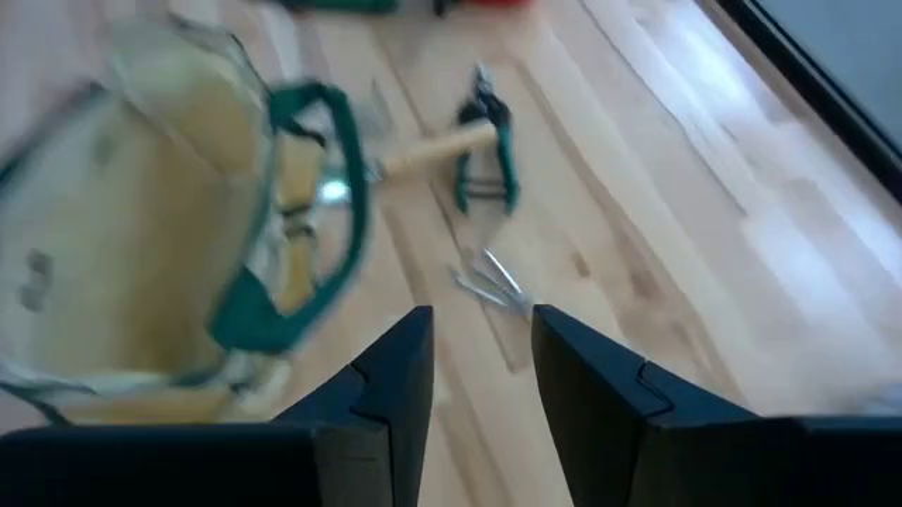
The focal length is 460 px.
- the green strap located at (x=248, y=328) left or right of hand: left
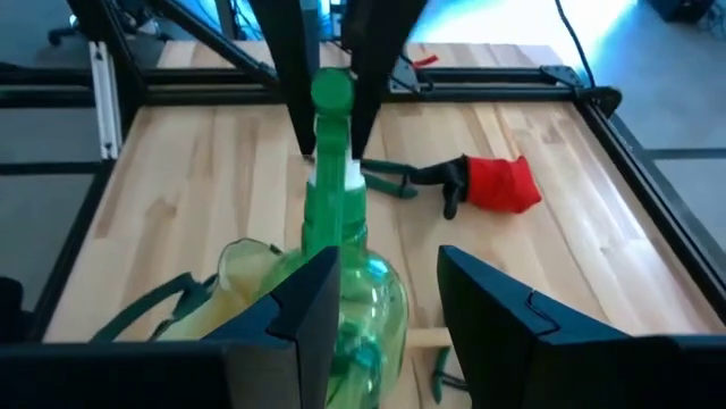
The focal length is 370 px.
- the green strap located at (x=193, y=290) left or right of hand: left
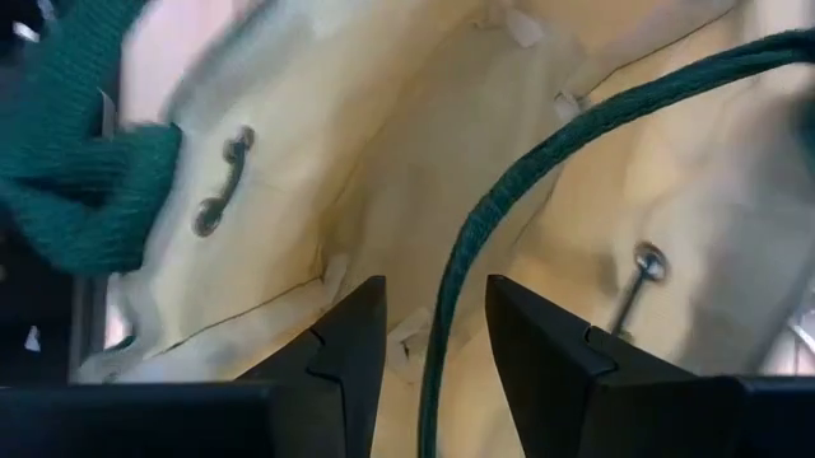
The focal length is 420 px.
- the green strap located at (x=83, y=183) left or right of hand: left
